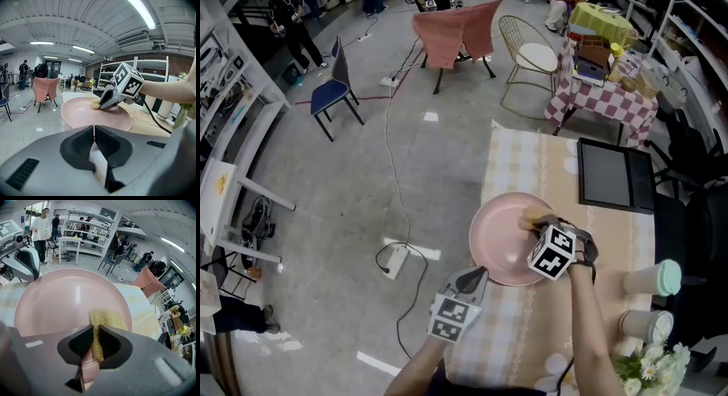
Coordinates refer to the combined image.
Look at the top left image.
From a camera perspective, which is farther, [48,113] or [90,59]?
[90,59]

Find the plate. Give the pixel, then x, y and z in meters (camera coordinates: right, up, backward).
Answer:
[82,114], at (-0.060, -0.064, -0.215)

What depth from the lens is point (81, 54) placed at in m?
3.874

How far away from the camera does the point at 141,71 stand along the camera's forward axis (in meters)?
1.925

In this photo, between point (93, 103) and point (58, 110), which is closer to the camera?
point (93, 103)

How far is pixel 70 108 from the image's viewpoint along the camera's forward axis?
216mm

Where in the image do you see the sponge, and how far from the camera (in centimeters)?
(95, 105), 26.9 centimeters

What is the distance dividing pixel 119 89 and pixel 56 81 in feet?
5.213

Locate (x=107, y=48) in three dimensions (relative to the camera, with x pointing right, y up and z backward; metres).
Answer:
(0.574, 2.793, -2.726)

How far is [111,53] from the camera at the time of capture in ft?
10.135

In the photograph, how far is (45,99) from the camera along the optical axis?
3.583 ft

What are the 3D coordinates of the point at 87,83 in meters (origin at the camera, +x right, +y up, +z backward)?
(-0.216, 0.311, -1.225)

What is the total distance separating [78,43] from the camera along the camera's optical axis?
2.412 meters

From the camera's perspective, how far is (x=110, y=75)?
10.998 ft

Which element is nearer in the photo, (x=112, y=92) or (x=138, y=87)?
(x=138, y=87)

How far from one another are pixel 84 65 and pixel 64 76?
2294 millimetres

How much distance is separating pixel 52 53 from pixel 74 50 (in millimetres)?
2287

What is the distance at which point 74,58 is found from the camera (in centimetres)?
439.3

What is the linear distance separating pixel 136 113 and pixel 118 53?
3920mm
